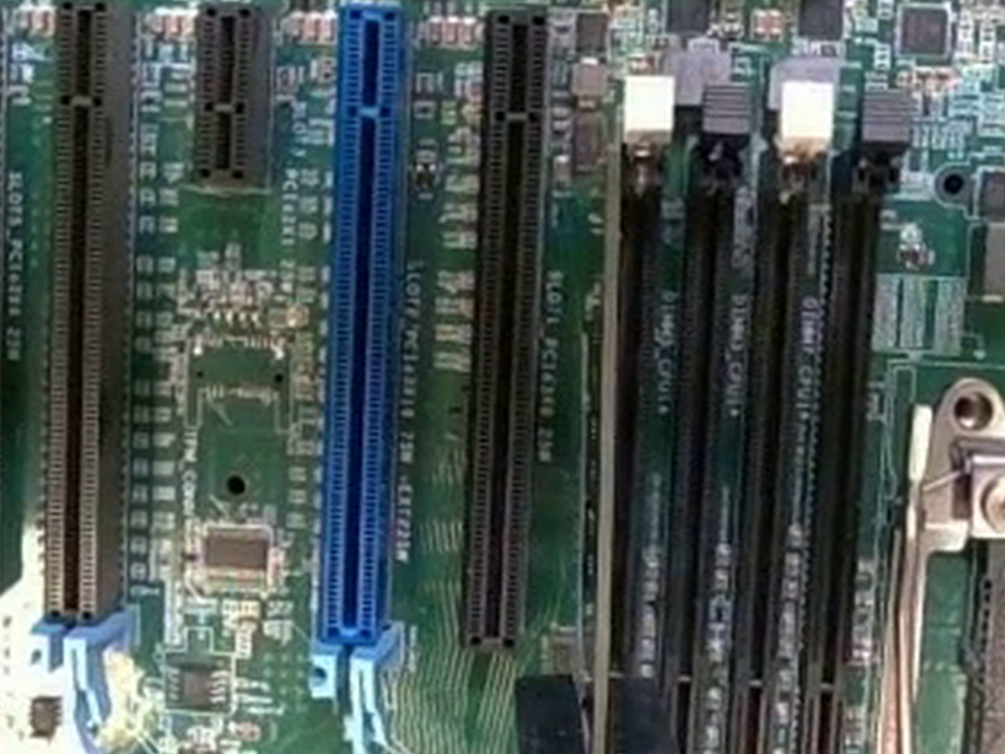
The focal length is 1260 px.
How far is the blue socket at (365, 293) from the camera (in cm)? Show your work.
Physical span ≈ 9.0 cm
Edge pixels: (352, 653), (376, 4)
Apparent span = √((376 - 352)² + (653 - 4)²) = 649 px
Depth = focal length × physical span / apparent span = 1260 × 9.0 / 649 = 17.5 cm
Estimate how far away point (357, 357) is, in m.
0.18
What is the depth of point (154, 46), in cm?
18.3
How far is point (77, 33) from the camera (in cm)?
17.2
